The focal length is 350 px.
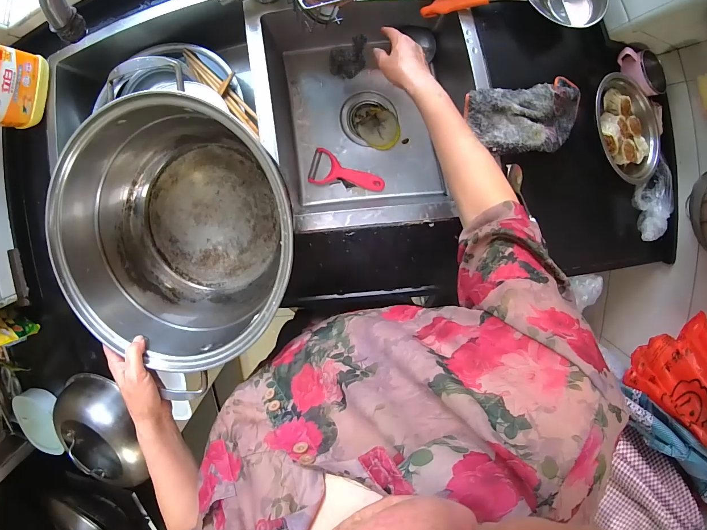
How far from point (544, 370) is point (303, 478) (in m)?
0.187

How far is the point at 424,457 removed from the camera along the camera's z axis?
0.566 ft

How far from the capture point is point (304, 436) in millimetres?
265

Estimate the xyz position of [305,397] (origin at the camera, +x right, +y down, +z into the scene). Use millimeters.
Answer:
(-40, 119, 297)

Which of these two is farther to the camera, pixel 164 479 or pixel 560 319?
pixel 164 479

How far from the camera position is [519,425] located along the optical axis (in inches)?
6.77

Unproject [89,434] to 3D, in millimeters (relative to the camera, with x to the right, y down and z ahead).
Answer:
(-541, 377, 523)

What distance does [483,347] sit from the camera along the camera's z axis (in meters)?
0.231

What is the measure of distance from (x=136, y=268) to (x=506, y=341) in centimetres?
48.3

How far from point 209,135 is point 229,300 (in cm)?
24.2

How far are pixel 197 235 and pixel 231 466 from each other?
33.6cm

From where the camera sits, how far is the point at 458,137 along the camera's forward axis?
14.96 inches

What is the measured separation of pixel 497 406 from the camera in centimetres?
19.0

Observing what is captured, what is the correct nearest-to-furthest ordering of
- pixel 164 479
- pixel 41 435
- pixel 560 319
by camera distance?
pixel 560 319, pixel 164 479, pixel 41 435

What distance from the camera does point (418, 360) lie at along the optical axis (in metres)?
0.243

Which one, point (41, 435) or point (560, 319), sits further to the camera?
point (41, 435)

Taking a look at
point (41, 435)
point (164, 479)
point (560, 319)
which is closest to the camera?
point (560, 319)

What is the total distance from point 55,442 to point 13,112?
2.454 feet

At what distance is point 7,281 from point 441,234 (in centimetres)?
77.7

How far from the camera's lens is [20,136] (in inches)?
16.01

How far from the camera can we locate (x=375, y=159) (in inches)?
25.49

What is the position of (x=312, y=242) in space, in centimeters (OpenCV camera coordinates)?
(-5.9, -3.3, 50.0)
